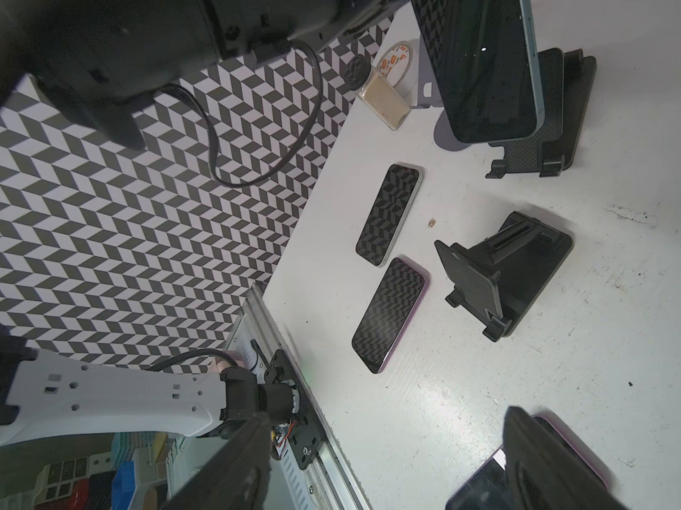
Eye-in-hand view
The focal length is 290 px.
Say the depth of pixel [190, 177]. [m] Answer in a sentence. The camera sees pixel [190, 177] at a depth of 0.548 m.
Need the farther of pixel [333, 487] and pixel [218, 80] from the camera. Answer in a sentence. Of the two, pixel [333, 487] and pixel [218, 80], the farther is pixel [218, 80].
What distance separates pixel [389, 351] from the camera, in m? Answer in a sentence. Relative to the camera, pixel [389, 351] sits at a depth of 0.375 m.
